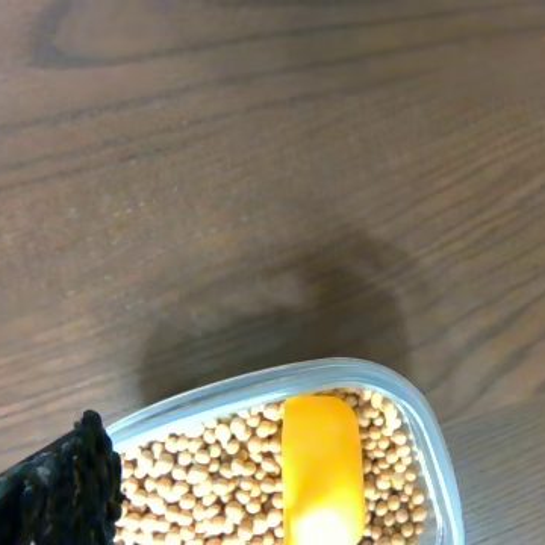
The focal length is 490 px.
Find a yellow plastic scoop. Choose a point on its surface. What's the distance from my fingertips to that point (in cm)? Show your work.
Where the fingertips would meet: at (341, 450), depth: about 9.5 cm
Yellow plastic scoop: at (324, 521), depth: about 18.1 cm
Forward = object depth - fingertip depth = 18.1 - 9.5 = 8.6 cm
Right of the fingertips: about -0.6 cm
Down from the fingertips: about 5.9 cm
Distance = sqrt(forward^2 + right^2 + down^2) = sqrt(8.6^2 + (-0.6)^2 + 5.9^2) = 10.4 cm
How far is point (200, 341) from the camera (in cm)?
26.8
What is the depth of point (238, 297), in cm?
27.0
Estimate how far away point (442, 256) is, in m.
0.281
